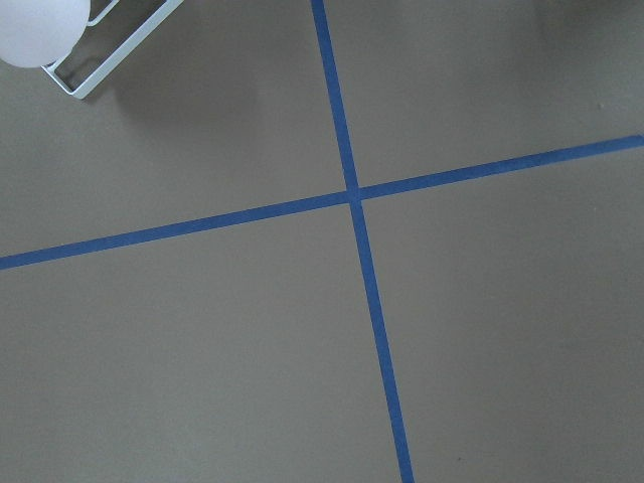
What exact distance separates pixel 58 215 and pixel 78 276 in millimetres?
52

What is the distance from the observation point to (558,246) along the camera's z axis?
37.0cm

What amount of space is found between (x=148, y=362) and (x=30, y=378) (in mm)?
100

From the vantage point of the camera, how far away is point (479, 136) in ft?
1.208

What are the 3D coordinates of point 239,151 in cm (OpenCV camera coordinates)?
(-6.6, -7.4, 37.4)

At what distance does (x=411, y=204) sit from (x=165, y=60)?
227mm

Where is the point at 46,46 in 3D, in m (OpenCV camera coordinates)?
(-0.166, -0.119, 0.280)

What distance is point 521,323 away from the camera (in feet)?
1.224

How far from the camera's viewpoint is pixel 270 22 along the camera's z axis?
0.369 meters

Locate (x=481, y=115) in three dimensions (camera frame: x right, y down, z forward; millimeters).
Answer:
(125, -101, 368)

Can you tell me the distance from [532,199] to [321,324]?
0.194 m

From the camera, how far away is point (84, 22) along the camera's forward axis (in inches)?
11.28

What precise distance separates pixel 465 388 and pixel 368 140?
21.3 cm

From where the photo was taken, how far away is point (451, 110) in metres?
0.368

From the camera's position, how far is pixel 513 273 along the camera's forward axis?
0.372m

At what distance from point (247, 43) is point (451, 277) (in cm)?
24.6

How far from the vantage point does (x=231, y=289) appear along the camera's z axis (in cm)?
37.8

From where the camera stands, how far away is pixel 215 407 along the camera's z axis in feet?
1.254
